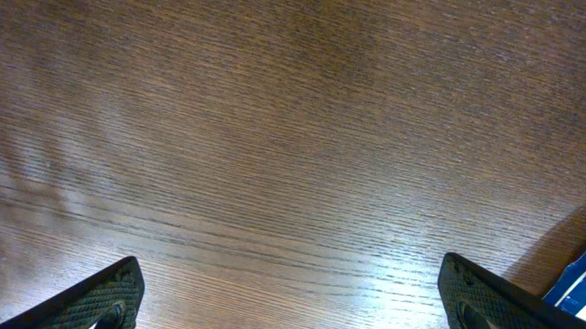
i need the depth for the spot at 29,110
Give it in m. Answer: 0.146 metres
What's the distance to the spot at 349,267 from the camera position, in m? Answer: 0.166 metres
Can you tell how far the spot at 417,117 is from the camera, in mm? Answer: 134 millimetres
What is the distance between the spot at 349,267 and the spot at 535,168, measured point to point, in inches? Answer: 4.0 inches
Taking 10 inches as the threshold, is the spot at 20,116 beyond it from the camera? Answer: No
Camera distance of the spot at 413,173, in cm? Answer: 14.3 centimetres
